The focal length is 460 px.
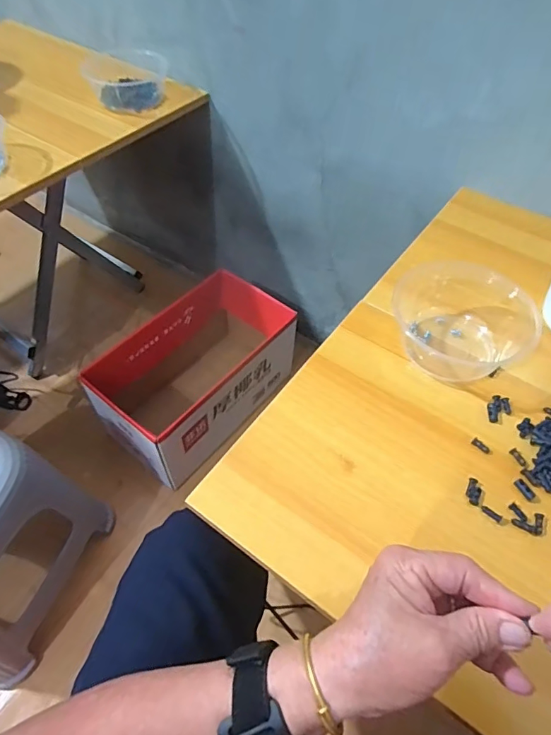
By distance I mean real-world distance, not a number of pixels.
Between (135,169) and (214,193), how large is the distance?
0.251 meters

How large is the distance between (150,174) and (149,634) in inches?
39.33

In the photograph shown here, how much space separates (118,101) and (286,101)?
287 mm

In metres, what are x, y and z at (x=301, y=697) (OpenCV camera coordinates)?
(0.013, 0.167, 0.232)

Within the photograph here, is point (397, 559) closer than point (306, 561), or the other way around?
point (397, 559)

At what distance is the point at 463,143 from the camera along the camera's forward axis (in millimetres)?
620

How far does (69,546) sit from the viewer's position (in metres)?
0.717

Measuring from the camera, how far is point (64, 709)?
0.255m

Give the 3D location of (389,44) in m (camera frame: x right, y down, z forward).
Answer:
(0.150, -0.424, 0.604)

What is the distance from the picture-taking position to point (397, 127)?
66.3cm

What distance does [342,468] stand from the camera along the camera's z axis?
15.64 inches

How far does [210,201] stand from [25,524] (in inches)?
28.88

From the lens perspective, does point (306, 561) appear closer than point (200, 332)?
Yes

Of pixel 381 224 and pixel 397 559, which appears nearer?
pixel 397 559

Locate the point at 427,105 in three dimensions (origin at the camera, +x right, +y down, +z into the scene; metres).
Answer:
(0.205, -0.355, 0.622)

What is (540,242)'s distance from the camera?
0.565 meters

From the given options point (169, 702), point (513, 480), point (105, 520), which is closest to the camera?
point (169, 702)

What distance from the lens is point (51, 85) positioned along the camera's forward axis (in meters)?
0.833

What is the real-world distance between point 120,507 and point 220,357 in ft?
1.249

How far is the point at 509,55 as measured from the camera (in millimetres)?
539

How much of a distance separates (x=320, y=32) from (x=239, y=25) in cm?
14.0

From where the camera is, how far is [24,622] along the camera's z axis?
0.654m

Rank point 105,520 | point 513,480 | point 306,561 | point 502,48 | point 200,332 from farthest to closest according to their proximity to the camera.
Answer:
point 200,332, point 105,520, point 502,48, point 513,480, point 306,561
